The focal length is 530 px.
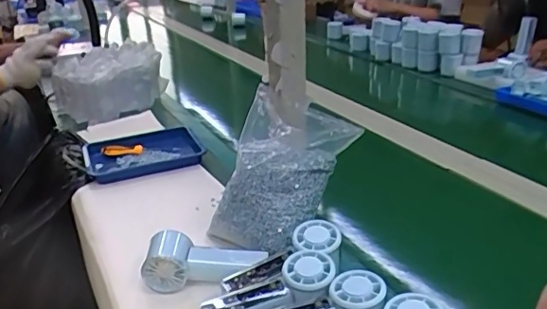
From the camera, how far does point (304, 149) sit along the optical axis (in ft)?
2.19

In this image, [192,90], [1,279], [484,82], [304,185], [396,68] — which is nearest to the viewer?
[304,185]

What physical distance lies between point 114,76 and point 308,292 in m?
0.76

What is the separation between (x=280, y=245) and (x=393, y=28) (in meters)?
0.92

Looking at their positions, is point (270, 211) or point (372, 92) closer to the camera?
point (270, 211)

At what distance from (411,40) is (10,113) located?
110.7cm

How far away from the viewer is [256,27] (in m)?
2.03

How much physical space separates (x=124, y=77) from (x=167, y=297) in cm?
67.1

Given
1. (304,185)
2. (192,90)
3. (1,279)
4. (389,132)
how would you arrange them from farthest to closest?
1. (192,90)
2. (389,132)
3. (1,279)
4. (304,185)

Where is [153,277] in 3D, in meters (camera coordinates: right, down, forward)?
(-0.142, 0.145, 0.633)

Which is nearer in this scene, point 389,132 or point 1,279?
point 1,279

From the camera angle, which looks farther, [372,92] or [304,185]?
[372,92]

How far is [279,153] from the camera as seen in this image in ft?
2.21

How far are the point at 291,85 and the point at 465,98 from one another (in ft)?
2.61

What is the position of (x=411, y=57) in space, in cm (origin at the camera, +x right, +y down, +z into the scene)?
(36.4, -25.7, 141.0)

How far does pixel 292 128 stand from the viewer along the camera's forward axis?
0.68m

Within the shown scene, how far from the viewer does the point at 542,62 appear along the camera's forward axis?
46.94 inches

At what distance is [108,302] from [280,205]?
0.794 ft

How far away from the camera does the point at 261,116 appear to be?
71.1cm

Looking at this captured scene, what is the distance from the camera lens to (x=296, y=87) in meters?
0.67

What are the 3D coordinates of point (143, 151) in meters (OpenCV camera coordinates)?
(-0.241, -0.006, 0.989)

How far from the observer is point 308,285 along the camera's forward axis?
554 mm

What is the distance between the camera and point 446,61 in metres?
1.35
